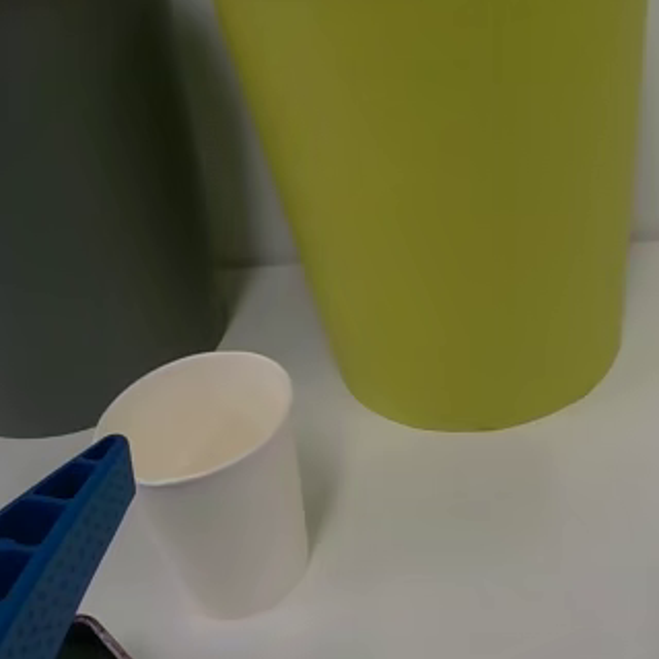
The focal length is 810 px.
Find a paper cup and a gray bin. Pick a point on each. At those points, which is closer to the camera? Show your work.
Paper cup: pixel (223, 484), depth ≈ 26.8 cm
Gray bin: pixel (56, 196), depth ≈ 36.9 cm
Depths: 26.8 < 36.9
Closer to the camera: paper cup
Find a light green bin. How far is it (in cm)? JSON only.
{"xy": [458, 176], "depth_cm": 31.8}
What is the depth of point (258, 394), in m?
0.313
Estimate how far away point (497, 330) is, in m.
0.359
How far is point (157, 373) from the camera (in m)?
0.317
